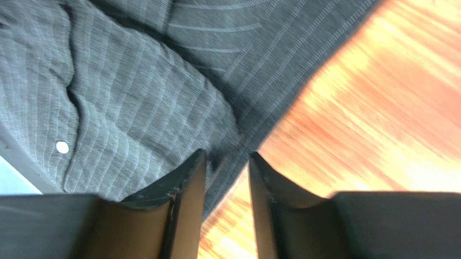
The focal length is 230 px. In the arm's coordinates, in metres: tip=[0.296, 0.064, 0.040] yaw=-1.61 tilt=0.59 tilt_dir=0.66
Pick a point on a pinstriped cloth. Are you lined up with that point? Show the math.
Pinstriped cloth: at (144, 80)
Spot straight below the gripper: (237, 142)
Gap right in the image ~ -0.066 m
Gap up in the image ~ 0.041 m
Image right, in the arm's axes = (cos(yaw), sin(yaw)) = (cos(-1.61), sin(-1.61)) = (-0.039, -0.999)
Image up, in the arm's axes = (-sin(yaw), cos(yaw)) = (0.999, -0.039)
Move = gap right * image right + gap up * image up = -0.066 * (-0.039, -0.999) + 0.041 * (0.999, -0.039) = (0.044, 0.064) m
New position = tip + move = (0.296, 0.064) + (0.044, 0.064) = (0.340, 0.128) m
Length of the move = sqrt(0.044**2 + 0.064**2) = 0.078 m
Lined up (within 0.02 m)? 0.078 >= 0.02, so no
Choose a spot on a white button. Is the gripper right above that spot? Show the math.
White button: at (61, 145)
Spot straight below the gripper: (237, 142)
Gap right in the image ~ -0.169 m
Gap up in the image ~ -0.026 m
Image right, in the arm's axes = (cos(yaw), sin(yaw)) = (cos(-1.61), sin(-1.61)) = (-0.039, -0.999)
Image up, in the arm's axes = (-sin(yaw), cos(yaw)) = (0.999, -0.039)
Move = gap right * image right + gap up * image up = -0.169 * (-0.039, -0.999) + (-0.026) * (0.999, -0.039) = (-0.019, 0.170) m
New position = tip + move = (0.296, 0.064) + (-0.019, 0.170) = (0.277, 0.234) m
Length of the move = sqrt((-0.019)**2 + 0.170**2) = 0.171 m
Lined up (within 0.02 m)? 0.171 >= 0.02, so no
